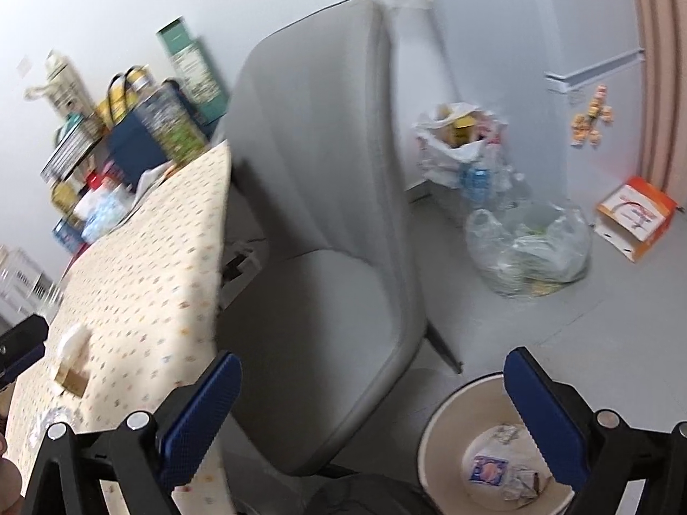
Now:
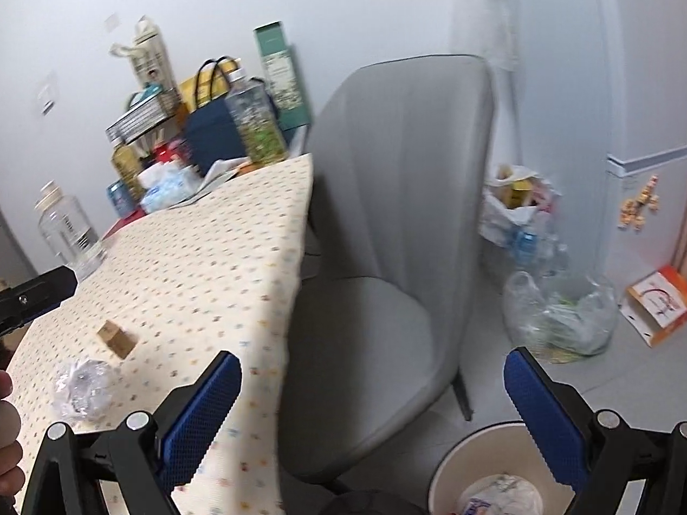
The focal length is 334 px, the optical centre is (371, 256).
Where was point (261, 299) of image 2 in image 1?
[180, 307]
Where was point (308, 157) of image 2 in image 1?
[224, 144]
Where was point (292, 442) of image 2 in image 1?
[274, 438]
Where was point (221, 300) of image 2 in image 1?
[147, 317]
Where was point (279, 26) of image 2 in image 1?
[181, 22]
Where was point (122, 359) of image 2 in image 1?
[80, 398]
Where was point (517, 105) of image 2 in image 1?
[443, 42]
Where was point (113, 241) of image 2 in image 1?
[68, 280]
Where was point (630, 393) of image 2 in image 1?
[622, 313]
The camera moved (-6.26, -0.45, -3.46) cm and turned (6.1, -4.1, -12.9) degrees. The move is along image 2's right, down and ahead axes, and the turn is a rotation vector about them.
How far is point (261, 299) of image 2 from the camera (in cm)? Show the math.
Match in image 1: (180, 307)
Lens distortion: too large to triangulate
Depth by eye ≈ 32.5 cm
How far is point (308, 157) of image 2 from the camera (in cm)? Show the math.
Match in image 1: (224, 144)
Lens distortion: too large to triangulate
Depth by eye ≈ 62.5 cm
